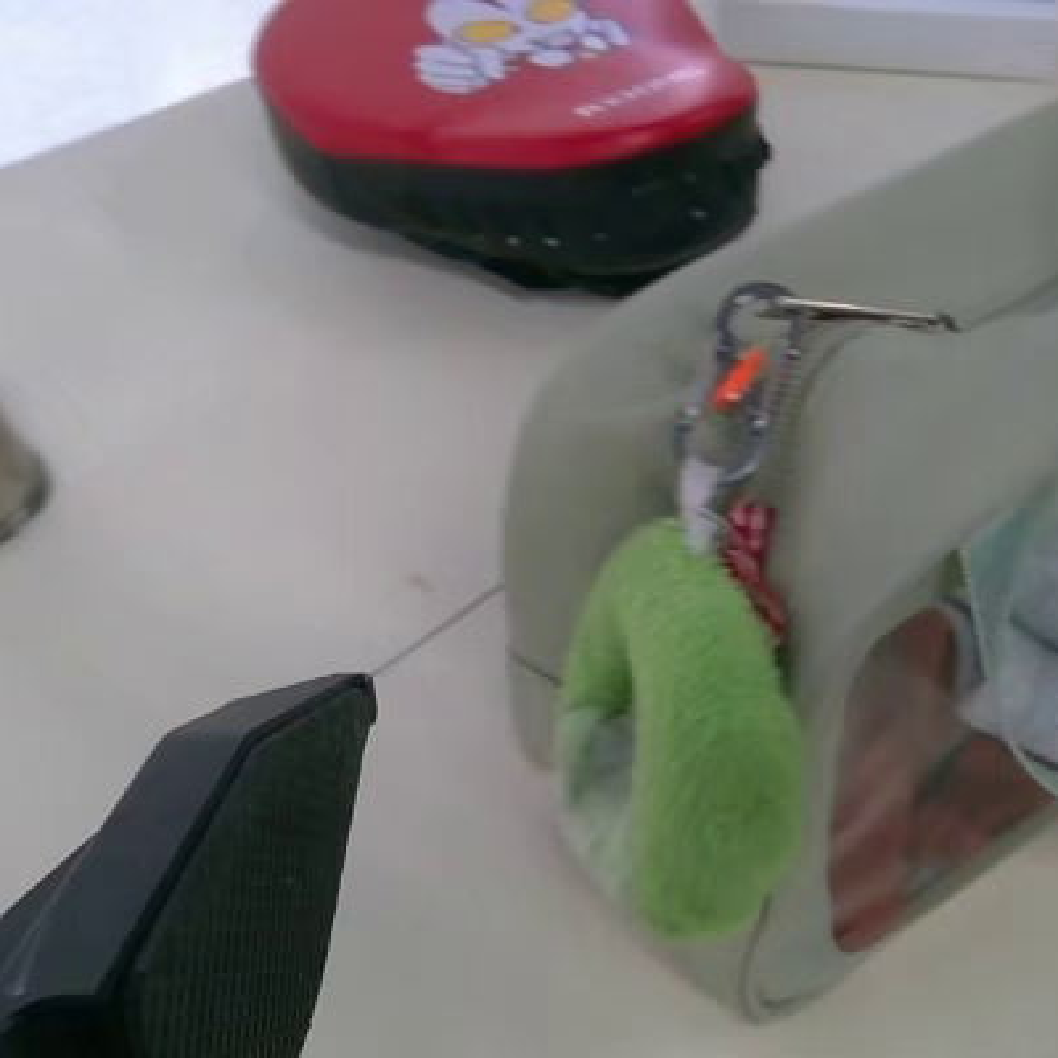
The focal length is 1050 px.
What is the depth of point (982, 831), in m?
0.249
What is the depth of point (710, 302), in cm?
18.1
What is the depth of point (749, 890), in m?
0.150
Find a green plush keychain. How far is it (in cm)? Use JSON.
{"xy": [686, 731], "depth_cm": 14.5}
